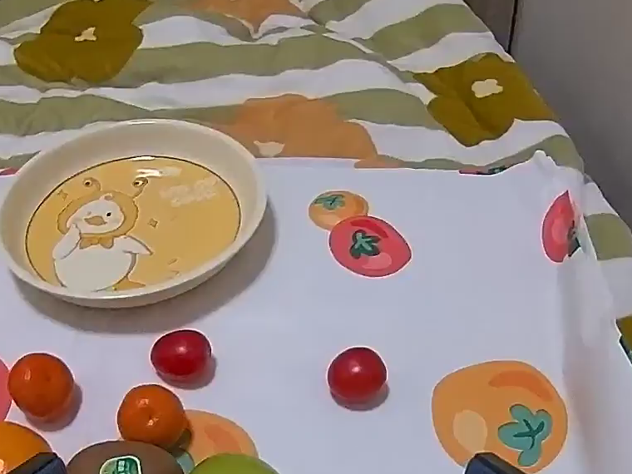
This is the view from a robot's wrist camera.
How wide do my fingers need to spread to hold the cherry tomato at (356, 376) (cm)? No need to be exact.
3
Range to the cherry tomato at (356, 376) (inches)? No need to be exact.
14
